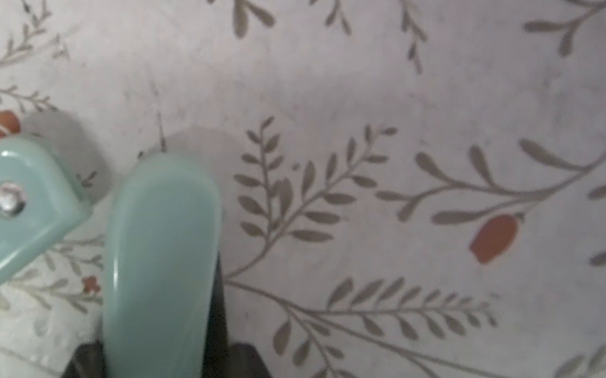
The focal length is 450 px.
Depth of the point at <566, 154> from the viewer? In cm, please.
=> 11.4 centimetres
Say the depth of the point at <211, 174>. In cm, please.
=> 9.3 centimetres
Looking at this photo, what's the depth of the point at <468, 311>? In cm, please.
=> 11.6 centimetres
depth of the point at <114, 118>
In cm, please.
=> 8.6 centimetres
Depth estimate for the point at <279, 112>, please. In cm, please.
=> 9.5 centimetres
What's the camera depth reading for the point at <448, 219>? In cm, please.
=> 11.0 centimetres
